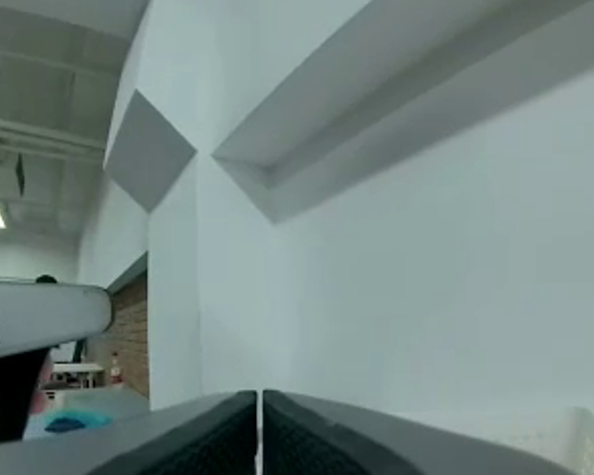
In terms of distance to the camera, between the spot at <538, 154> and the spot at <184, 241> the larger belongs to the spot at <184, 241>.
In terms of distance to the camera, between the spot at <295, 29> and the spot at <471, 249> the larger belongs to the spot at <295, 29>.
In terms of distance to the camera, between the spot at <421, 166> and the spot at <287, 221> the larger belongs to the spot at <287, 221>.
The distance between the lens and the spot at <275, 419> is four inches.
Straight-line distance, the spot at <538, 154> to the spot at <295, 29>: sixteen inches.
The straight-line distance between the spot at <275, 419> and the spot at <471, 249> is fifteen inches.
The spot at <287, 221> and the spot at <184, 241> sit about nine inches from each other.
